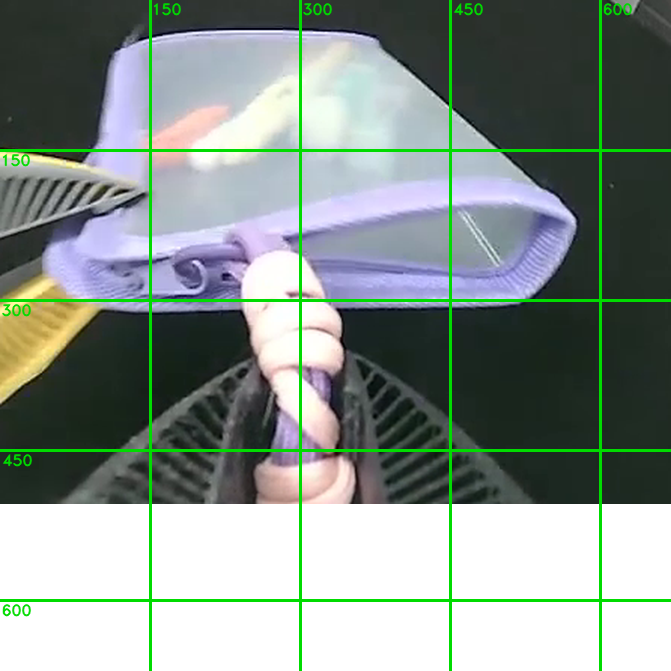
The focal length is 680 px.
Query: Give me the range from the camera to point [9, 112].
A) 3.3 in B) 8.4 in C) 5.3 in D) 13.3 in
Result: D)
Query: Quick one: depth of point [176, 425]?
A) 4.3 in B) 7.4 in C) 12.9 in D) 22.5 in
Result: A)
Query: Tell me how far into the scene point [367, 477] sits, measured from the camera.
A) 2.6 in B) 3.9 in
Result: B)
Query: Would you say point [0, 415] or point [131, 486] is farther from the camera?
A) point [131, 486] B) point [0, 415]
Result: B)
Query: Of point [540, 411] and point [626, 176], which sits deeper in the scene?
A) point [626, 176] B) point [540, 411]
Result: A)
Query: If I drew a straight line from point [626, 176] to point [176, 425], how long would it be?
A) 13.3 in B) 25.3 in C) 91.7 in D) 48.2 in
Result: A)
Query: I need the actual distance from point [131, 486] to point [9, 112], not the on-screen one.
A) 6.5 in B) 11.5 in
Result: B)
